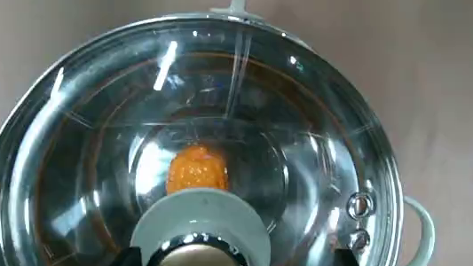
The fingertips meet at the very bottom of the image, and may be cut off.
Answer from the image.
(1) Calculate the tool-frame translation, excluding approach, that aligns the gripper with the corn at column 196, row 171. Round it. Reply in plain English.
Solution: The in-plane displacement from the gripper axis to the corn at column 196, row 171 amounts to 1in left and 1in up.
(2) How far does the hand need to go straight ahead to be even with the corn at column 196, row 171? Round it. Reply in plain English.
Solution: Depth-wise, along the approach, the corn at column 196, row 171 lies in front of the fingers by 3in.
